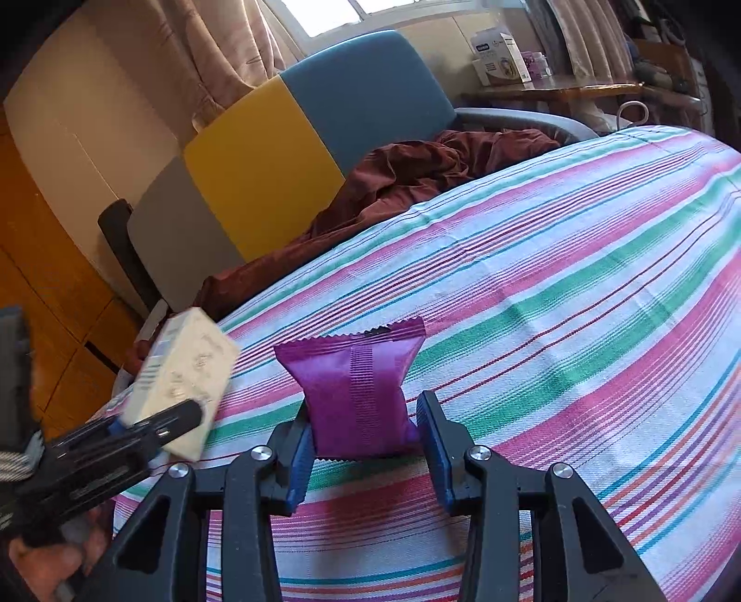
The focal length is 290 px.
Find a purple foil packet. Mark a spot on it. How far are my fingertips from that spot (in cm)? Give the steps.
Where the fingertips would meet: pixel (371, 402), depth ≈ 12.9 cm
Purple foil packet: pixel (357, 375), depth ≈ 9.8 cm
Ahead = object depth - fingertip depth = 9.8 - 12.9 = -3.1 cm
Right of the fingertips ≈ -0.5 cm
Down from the fingertips ≈ -1.9 cm
Straight-line distance = sqrt(ahead^2 + right^2 + down^2) = sqrt((-3.1)^2 + (-0.5)^2 + (-1.9)^2) = 3.7 cm
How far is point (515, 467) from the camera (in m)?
0.071
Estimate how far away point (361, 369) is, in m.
0.099
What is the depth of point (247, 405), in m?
0.181
